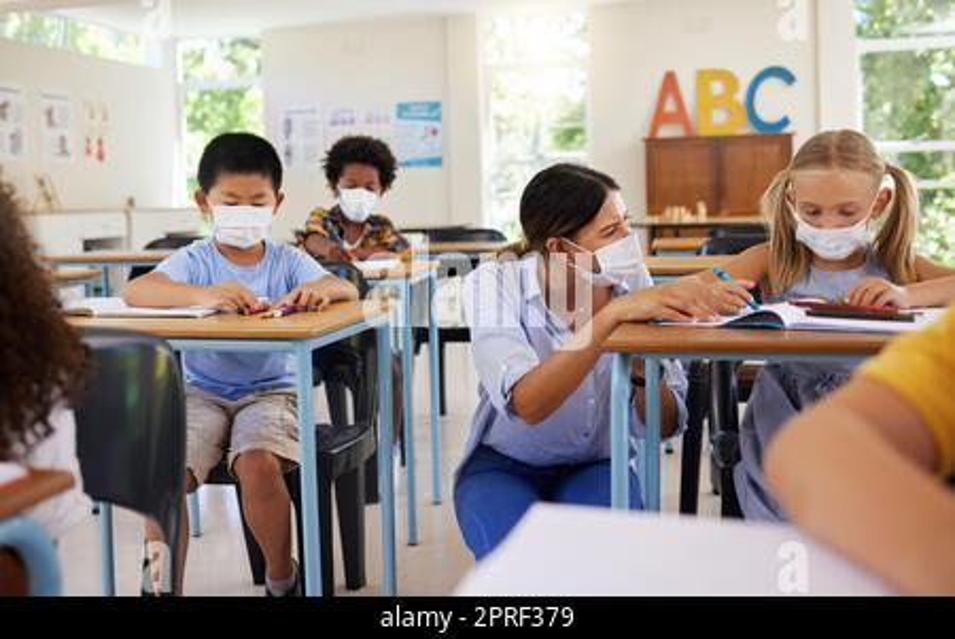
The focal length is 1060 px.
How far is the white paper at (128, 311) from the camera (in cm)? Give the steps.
Edge pixels: (64, 308), (214, 309)
True span ≈ 31.7 cm
Apparent span = √((214 − 64)² + (309 − 308)²) = 150 px
Depth = focal length × true span / apparent span = 1060 × 31.7 / 150 = 224.0 cm
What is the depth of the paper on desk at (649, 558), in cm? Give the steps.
Edge pixels: (455, 587), (888, 590)
True span ≈ 27.4 cm
Apparent span = √((888 − 455)² + (590 − 587)²) = 433 px
Depth = focal length × true span / apparent span = 1060 × 27.4 / 433 = 67.1 cm
